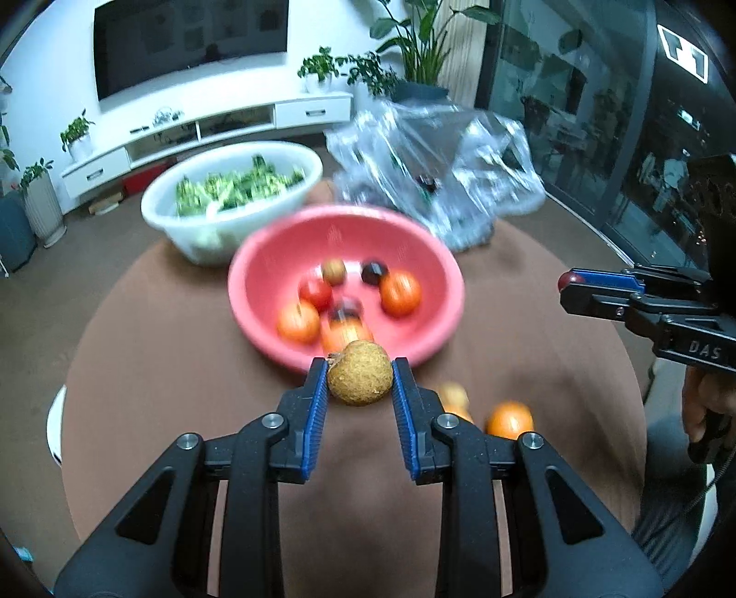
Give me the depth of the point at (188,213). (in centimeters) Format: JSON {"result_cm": 29.9}
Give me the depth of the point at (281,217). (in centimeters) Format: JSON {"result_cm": 27.8}
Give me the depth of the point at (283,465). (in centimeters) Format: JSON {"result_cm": 6.4}
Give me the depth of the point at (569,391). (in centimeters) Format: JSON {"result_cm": 21.8}
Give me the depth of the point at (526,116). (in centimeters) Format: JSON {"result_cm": 191.6}
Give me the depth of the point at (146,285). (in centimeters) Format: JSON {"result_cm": 27.9}
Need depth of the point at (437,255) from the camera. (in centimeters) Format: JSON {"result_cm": 25.7}
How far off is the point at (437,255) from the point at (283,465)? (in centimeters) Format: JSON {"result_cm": 23.0}
